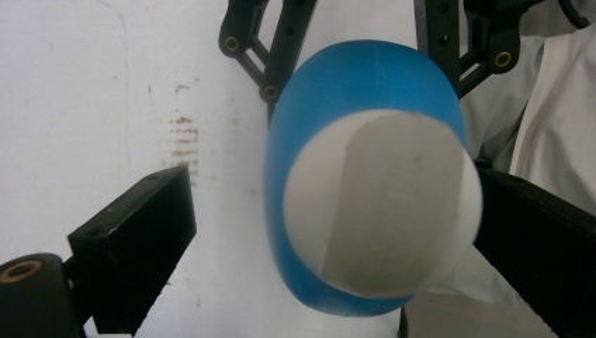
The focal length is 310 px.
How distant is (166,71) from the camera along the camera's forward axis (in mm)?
311

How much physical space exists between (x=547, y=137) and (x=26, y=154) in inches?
23.78

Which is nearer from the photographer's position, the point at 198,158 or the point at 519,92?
the point at 198,158

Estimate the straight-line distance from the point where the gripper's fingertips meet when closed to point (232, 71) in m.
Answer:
0.233

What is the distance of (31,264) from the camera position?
0.230 ft

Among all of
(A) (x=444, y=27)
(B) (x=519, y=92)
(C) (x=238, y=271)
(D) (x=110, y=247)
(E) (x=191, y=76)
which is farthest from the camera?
(B) (x=519, y=92)

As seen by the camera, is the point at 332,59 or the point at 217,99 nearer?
the point at 332,59

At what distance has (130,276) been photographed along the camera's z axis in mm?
80

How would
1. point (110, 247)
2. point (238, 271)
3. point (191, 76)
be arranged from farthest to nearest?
1. point (238, 271)
2. point (191, 76)
3. point (110, 247)

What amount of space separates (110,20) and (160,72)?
2.89 inches

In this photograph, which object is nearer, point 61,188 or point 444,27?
point 444,27

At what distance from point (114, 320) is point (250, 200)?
0.243 m

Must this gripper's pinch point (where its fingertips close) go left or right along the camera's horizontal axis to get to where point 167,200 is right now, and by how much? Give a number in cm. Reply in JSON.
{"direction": "left", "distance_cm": 5.2}

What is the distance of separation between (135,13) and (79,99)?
0.108m

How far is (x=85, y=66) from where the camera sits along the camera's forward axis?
316 mm

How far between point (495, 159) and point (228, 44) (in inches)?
18.89

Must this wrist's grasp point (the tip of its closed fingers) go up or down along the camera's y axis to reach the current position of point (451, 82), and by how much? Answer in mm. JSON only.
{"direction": "up", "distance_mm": 35}

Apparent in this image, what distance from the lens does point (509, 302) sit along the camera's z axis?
18.23 inches

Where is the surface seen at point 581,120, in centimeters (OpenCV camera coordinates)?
(33.0, -5.7, 35.4)

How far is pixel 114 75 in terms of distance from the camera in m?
0.315

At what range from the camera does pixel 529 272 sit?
86 mm

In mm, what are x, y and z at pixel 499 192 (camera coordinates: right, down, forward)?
(63, 7, 95)

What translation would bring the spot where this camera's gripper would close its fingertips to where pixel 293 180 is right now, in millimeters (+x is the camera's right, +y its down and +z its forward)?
(-10, -6, -70)

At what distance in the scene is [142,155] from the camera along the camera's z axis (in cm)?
32.4

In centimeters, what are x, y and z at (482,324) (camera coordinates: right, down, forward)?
(60.8, 51.1, 99.8)

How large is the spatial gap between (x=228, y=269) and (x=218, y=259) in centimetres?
1.5

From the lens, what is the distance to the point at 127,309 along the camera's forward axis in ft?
0.257
